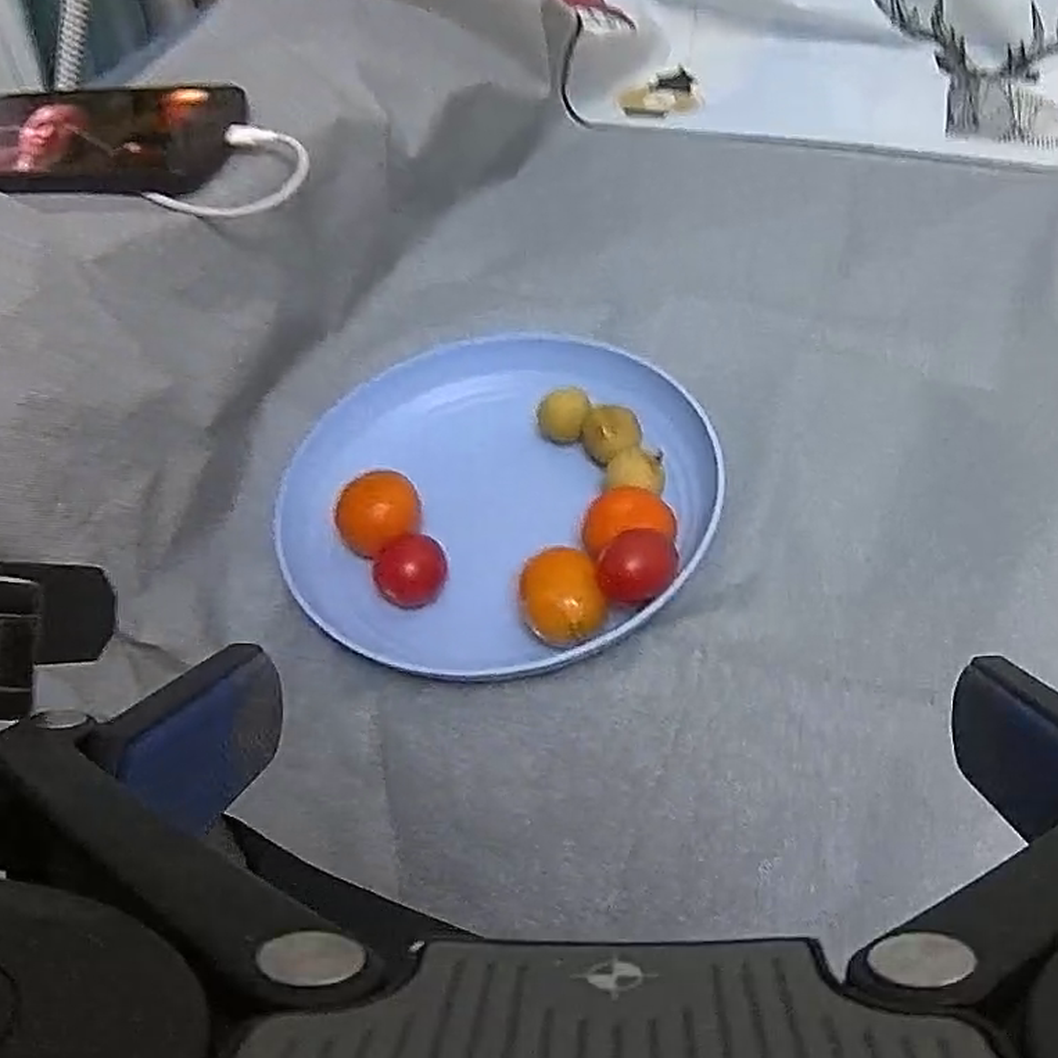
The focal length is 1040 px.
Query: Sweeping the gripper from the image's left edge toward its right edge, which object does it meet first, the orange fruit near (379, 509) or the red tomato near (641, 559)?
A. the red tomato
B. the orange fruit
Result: B.
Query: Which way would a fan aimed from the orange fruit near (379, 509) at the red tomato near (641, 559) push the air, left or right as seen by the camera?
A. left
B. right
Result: B.
